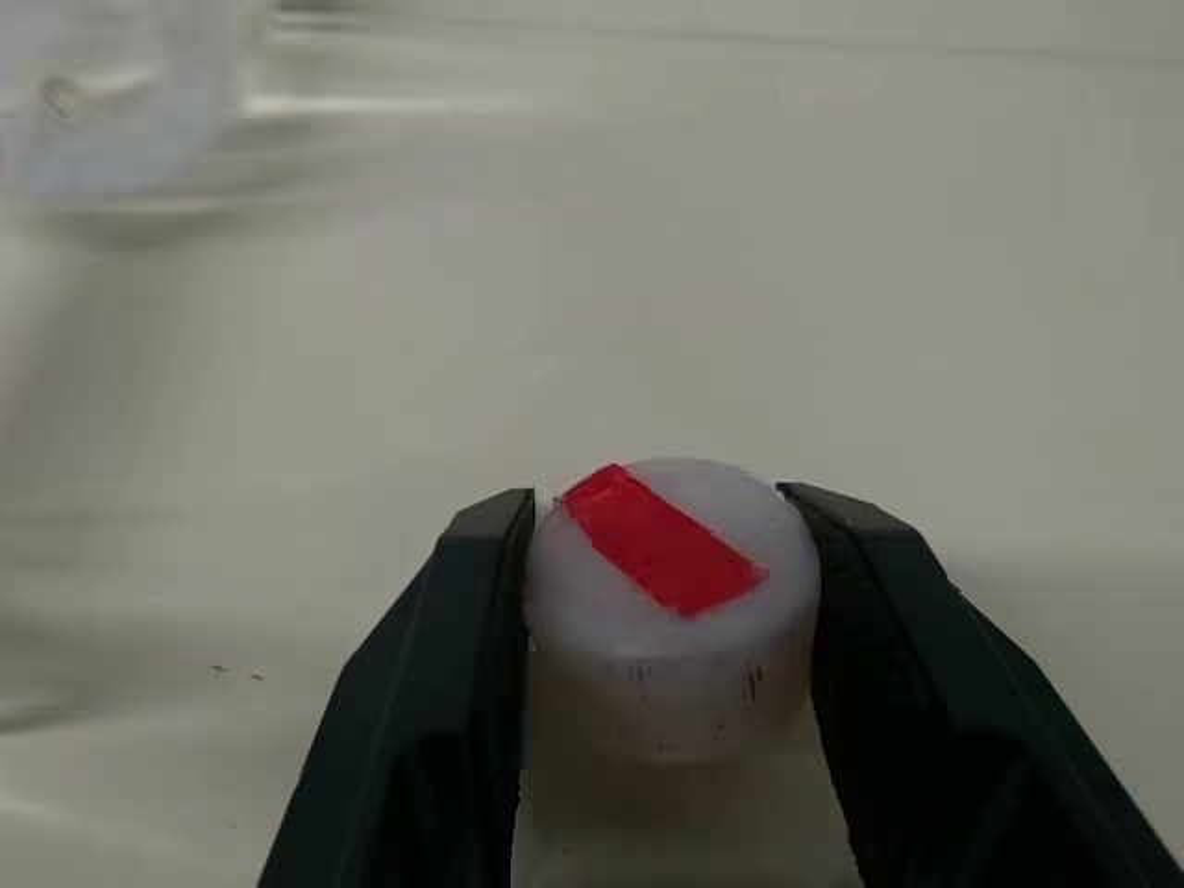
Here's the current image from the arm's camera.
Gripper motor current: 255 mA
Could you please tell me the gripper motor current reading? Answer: 255 mA
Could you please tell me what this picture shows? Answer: A dark two-fingered gripper is holding a white cylindrical object with a red strip on its top, above a pale surface.
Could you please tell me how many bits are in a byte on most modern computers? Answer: Eight bits
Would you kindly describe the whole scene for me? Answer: Two dark gripper fingers reach in from the bottom of the view and hold a white, round-topped piece marked with a red strip. Behind it is a plain off-white surface with a few small dark marks on the left. A blurry, pale, translucent-looking object is partly visible in the upper left corner.
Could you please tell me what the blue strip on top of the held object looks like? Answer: The strip is red, not blue, and roughly rectangular.
